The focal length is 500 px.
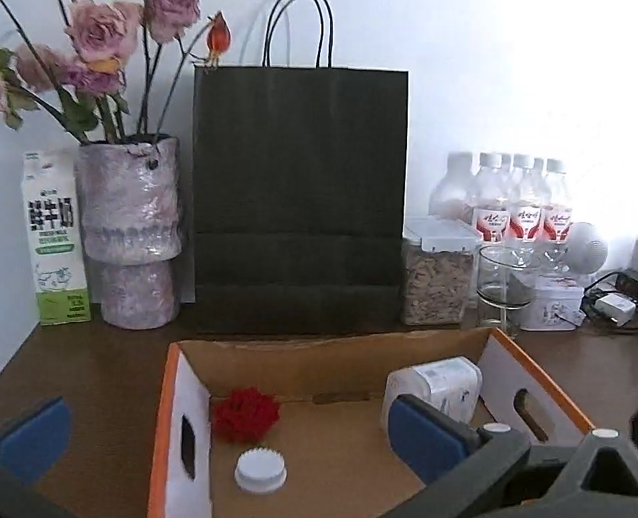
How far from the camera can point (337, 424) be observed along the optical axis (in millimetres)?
452

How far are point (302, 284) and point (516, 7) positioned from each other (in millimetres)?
522

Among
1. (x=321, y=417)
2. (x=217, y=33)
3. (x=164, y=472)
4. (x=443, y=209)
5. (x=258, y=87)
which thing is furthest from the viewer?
(x=443, y=209)

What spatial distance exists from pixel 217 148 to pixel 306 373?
273 mm

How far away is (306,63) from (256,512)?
0.544 meters

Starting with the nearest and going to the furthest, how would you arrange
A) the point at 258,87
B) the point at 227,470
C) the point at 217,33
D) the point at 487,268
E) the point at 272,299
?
the point at 227,470 < the point at 217,33 < the point at 258,87 < the point at 272,299 < the point at 487,268

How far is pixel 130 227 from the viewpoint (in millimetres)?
551

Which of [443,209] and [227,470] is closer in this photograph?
[227,470]

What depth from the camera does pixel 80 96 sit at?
1.695ft

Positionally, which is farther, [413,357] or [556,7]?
[556,7]

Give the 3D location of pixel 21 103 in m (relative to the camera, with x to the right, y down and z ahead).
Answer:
(-0.317, -0.176, 0.456)

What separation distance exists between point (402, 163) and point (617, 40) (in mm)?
501

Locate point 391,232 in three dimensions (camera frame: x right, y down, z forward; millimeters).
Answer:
(89, -32, 603)

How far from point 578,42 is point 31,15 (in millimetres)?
822

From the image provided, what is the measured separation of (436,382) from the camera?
0.413m

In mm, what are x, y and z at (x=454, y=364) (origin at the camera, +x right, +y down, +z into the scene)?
(126, 94, 439)

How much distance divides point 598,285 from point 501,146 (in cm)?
29.6

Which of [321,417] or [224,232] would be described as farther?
[224,232]

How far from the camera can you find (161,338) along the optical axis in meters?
0.591

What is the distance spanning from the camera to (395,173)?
1.903 feet

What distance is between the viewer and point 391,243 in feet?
1.993

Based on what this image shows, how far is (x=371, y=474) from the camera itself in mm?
388

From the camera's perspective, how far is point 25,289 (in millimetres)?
681
